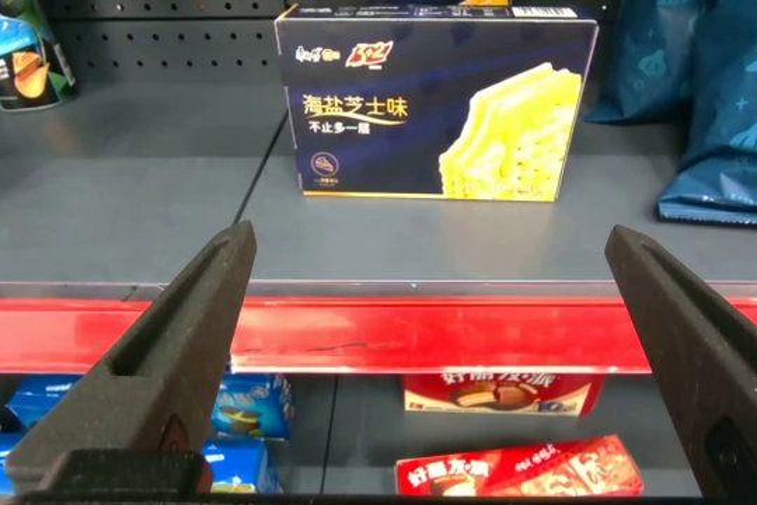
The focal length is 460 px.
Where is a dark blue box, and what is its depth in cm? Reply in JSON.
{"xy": [438, 97], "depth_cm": 28.0}
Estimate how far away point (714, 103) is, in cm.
29.3
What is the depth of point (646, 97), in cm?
39.6
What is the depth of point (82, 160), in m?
0.345
